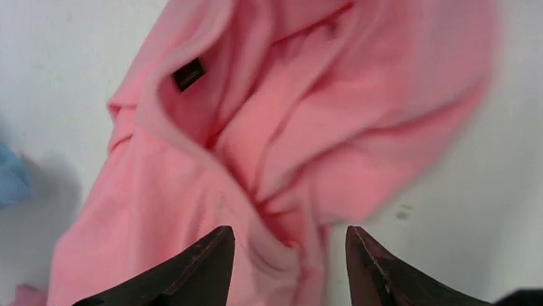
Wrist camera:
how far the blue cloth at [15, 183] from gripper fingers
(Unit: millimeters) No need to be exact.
~163 mm

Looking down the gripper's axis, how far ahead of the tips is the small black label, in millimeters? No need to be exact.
~61 mm

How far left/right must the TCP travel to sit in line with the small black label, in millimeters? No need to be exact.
42 mm left

